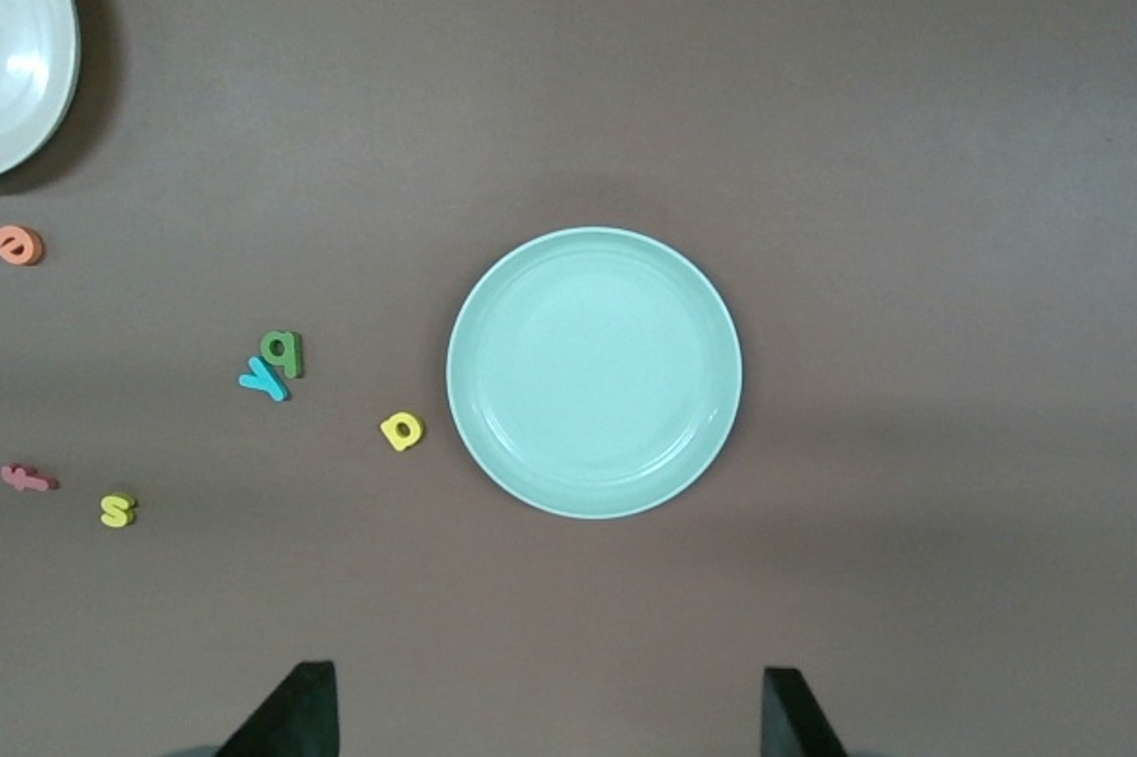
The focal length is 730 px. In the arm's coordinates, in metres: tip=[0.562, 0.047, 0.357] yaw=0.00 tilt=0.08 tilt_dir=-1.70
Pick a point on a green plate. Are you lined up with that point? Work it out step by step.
Green plate: at (594, 371)
Where the gripper would land: (588, 404)
Offset right in the picture: about 0.004 m
Offset up in the picture: about 0.023 m
Picture right, in the arm's axes = (cos(yaw), sin(yaw)) = (cos(0.00), sin(0.00)) = (1.000, 0.000)
Picture up, in the arm's axes = (-sin(yaw), cos(yaw)) = (0.000, 1.000)
Move = offset right * picture right + offset up * picture up = 0.004 * (1.000, 0.000) + 0.023 * (0.000, 1.000) = (0.004, 0.023) m
New position = tip + move = (0.562, 0.047) + (0.004, 0.023) = (0.566, 0.070) m
Distance to move = sqrt(0.004^2 + 0.023^2) = 0.023 m
Lined up (within 0.02 m)? 0.023 >= 0.02, so no
